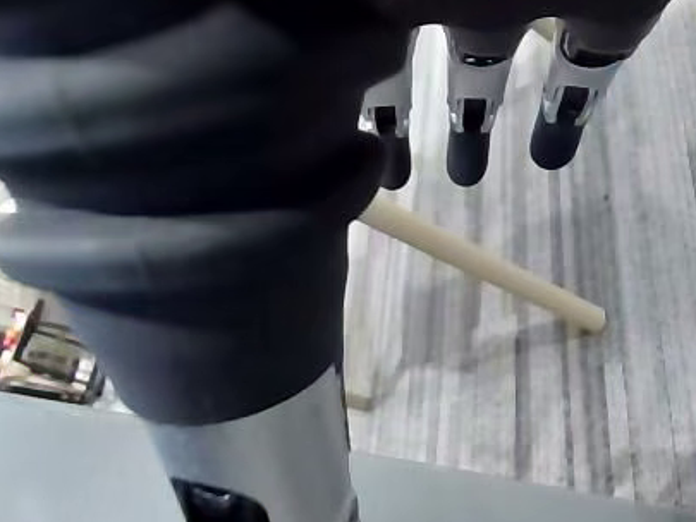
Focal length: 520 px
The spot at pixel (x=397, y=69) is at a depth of 6 cm.
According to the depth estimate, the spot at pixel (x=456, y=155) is 18 cm from the camera.
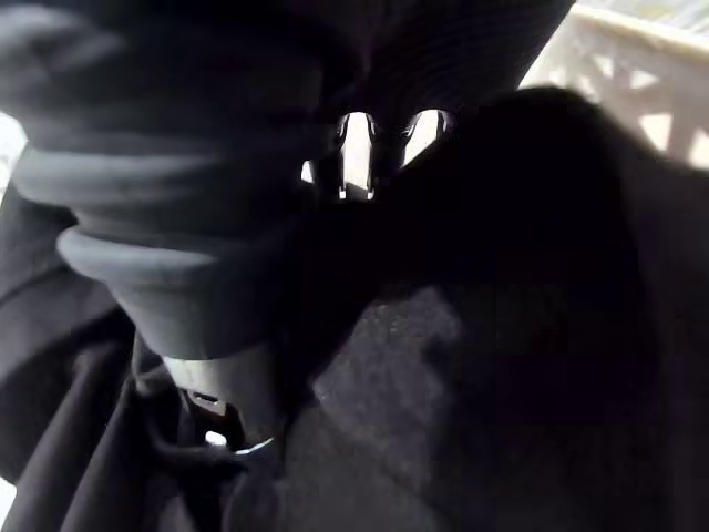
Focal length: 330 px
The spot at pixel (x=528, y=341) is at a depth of 7 cm.
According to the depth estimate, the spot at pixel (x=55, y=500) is 7 cm from the camera.
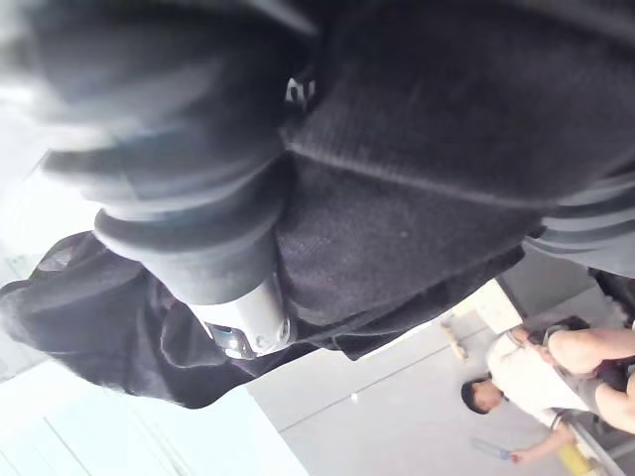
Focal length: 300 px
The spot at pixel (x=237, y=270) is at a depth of 9 cm.
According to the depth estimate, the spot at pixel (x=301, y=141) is 7 cm from the camera.
